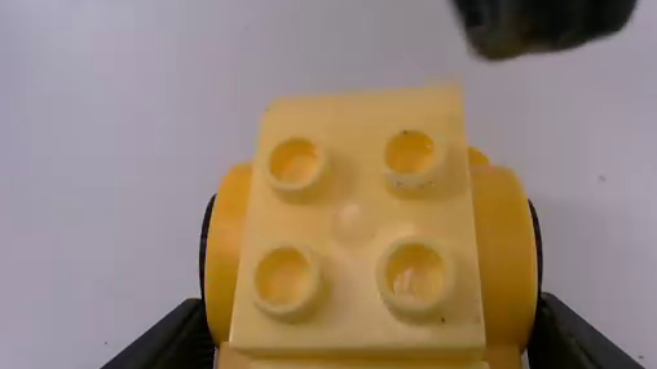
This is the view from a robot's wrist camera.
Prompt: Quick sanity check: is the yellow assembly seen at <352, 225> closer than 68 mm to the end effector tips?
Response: yes

